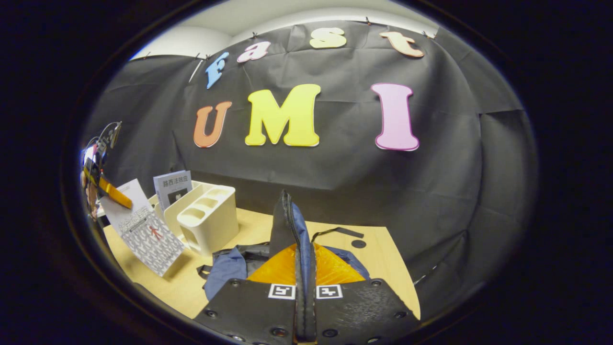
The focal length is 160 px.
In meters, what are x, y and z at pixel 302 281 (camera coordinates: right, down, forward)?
(-0.004, 0.075, 0.075)

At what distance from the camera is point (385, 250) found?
439 mm

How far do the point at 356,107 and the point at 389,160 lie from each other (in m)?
0.26

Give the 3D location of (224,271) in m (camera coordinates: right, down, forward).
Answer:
(-0.212, 0.276, 0.270)

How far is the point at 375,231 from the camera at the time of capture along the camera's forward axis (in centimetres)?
57.5

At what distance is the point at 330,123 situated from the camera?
1.817 ft

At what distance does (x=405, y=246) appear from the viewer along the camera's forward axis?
1.679 ft

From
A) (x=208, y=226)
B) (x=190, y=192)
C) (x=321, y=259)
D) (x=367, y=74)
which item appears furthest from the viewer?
(x=367, y=74)

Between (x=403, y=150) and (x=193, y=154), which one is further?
(x=193, y=154)

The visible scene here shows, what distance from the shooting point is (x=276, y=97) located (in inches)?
23.74

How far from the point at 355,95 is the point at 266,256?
0.71 m

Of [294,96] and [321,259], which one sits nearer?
[321,259]

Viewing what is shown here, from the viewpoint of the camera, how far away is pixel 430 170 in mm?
444

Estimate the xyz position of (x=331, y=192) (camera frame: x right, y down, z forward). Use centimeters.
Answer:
(9.3, 7.4, 59.2)

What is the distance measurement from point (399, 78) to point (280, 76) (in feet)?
1.79

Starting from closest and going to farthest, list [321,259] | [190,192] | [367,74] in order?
[321,259]
[190,192]
[367,74]

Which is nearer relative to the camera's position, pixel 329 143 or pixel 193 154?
pixel 329 143

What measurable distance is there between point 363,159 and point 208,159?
32.06 inches

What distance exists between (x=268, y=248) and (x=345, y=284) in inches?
15.42

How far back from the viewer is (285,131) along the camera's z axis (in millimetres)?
613

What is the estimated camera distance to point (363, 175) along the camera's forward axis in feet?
1.78

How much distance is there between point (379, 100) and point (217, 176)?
0.88 m

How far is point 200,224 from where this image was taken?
0.32m
